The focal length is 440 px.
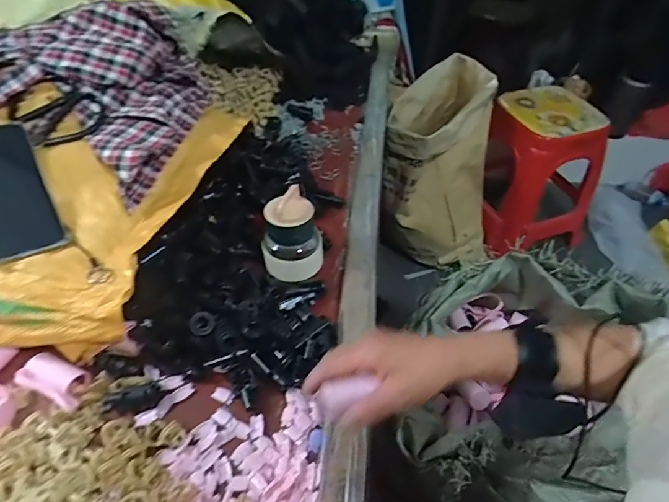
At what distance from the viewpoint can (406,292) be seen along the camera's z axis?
141.6 centimetres

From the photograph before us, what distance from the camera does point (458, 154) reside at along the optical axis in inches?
48.05

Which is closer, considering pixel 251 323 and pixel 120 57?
pixel 251 323

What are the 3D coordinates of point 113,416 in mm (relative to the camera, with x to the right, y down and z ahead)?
(-239, 179, 496)

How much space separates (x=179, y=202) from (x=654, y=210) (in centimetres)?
180.4

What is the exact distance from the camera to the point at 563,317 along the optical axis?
0.702 meters

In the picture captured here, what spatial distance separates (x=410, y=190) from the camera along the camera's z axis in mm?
1217

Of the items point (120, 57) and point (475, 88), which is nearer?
point (120, 57)

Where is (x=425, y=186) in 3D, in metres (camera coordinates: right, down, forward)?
(0.258, -0.180, 1.223)

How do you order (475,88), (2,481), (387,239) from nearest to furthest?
(2,481) → (475,88) → (387,239)

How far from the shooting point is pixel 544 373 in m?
0.355

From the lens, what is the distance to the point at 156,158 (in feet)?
1.948

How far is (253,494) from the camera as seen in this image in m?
0.429

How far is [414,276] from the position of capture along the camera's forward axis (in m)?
1.455

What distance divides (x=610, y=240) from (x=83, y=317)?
1525mm

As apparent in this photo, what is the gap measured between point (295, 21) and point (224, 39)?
7.20 inches

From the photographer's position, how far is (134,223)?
1.797 feet

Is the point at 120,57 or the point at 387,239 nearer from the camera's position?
the point at 120,57

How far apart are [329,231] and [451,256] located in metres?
0.822

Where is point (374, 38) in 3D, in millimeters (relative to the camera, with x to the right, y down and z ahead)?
(96, -500, 1037)

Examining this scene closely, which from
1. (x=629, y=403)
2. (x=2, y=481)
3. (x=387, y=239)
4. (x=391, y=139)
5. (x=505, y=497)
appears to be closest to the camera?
(x=629, y=403)

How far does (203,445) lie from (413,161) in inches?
34.50

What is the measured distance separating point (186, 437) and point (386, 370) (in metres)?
0.251
